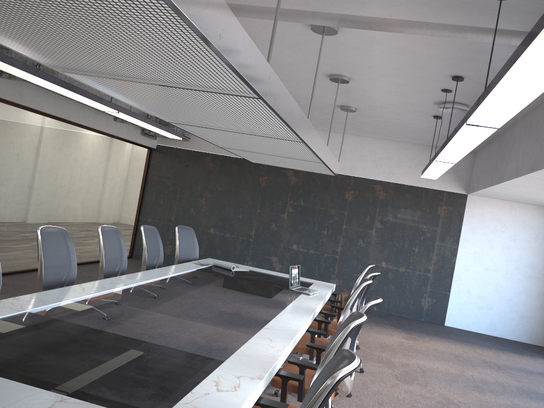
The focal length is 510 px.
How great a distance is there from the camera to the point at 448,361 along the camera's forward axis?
6.96 meters

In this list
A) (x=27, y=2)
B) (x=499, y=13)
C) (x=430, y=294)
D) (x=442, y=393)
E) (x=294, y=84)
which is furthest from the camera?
(x=430, y=294)

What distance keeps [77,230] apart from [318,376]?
7.67 m

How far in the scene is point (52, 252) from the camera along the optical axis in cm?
438

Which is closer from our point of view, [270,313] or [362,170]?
[270,313]

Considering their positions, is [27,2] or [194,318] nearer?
[27,2]

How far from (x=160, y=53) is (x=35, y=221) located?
6.34 meters

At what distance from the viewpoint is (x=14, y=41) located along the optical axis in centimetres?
270

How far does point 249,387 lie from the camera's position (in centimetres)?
263

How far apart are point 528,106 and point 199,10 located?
17.0 feet

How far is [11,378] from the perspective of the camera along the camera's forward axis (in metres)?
2.25

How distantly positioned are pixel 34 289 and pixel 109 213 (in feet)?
10.5

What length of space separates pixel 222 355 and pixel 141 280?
212 centimetres

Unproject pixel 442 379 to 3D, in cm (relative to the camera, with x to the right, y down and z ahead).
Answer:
(204, 210, 606)

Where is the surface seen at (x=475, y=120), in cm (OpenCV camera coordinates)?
(128, -53, 319)

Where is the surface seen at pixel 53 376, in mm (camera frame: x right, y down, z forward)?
(-1007, 794, 2349)

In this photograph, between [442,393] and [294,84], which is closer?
[442,393]

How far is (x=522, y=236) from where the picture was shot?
944 centimetres

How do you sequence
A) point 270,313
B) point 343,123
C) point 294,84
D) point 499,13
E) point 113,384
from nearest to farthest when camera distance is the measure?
point 113,384
point 499,13
point 270,313
point 294,84
point 343,123

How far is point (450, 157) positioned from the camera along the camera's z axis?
490 cm

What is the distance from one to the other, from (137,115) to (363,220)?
17.1 ft

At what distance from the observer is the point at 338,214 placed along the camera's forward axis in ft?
33.4

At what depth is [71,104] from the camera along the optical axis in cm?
800
